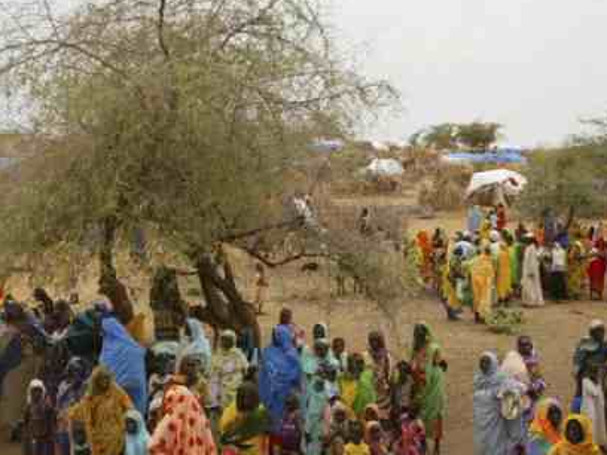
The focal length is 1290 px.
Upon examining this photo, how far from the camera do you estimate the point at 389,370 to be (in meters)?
12.2

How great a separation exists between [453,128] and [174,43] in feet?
212

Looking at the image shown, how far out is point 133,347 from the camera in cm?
1190

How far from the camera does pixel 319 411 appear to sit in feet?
39.2

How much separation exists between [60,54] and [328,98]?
289cm

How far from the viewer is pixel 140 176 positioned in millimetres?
13318

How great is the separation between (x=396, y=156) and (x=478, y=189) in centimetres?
1683

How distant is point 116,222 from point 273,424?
280cm

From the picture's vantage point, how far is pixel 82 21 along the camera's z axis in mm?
13576

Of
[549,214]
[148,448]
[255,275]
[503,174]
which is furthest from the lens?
[503,174]

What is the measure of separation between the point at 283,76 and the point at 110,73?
183 cm

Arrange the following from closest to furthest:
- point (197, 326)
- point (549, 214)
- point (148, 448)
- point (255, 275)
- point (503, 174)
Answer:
point (148, 448) → point (197, 326) → point (255, 275) → point (549, 214) → point (503, 174)

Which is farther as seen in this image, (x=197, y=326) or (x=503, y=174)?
(x=503, y=174)

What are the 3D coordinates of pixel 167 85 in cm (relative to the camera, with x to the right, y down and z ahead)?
(-137, -143, 1293)

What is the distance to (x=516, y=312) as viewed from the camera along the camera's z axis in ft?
72.1

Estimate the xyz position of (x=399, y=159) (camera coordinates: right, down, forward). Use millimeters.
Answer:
(4384, -3098, 59487)

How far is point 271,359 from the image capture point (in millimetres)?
12392

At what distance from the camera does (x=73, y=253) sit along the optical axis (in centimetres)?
1356

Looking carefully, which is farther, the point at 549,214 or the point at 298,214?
the point at 549,214

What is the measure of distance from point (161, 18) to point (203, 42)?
51cm

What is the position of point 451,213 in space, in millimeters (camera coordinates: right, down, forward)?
(5122, -487, 45074)

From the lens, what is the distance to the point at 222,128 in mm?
13225
